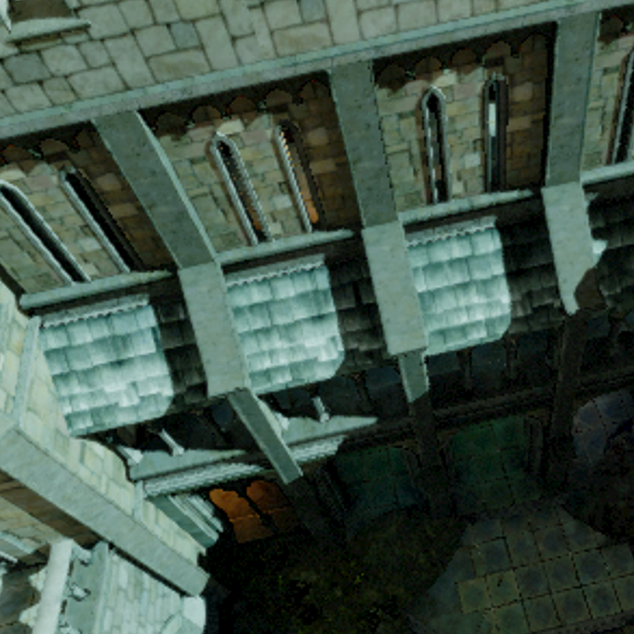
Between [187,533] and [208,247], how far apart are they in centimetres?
971

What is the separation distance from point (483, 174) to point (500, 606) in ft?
40.4

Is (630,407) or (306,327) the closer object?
(306,327)

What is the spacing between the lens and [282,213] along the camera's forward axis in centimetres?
1160

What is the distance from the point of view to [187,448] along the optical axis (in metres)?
15.7

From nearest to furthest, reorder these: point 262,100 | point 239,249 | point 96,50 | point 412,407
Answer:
point 96,50, point 262,100, point 239,249, point 412,407

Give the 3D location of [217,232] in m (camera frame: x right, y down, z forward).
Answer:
(-1.62, -1.47, 11.83)

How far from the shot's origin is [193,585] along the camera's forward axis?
17920 mm

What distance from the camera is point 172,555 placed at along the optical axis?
16.5m

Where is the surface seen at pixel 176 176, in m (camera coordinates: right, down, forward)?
(-2.09, -2.18, 10.67)

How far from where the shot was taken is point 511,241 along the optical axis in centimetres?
1228

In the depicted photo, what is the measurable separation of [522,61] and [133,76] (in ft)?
17.7

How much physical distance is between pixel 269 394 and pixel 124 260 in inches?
158

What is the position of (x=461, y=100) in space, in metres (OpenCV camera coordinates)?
(2.20, -3.28, 9.98)

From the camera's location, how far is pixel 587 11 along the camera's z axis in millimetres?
8603

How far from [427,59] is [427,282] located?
4.44 metres

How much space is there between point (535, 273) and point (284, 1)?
6.87m

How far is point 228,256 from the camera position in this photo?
12.2m

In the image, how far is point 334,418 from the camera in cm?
1528

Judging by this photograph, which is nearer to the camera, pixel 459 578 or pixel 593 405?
pixel 459 578

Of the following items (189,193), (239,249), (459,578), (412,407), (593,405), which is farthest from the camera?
(593,405)

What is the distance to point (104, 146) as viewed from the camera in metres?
9.76

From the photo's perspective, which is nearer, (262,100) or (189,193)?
(262,100)
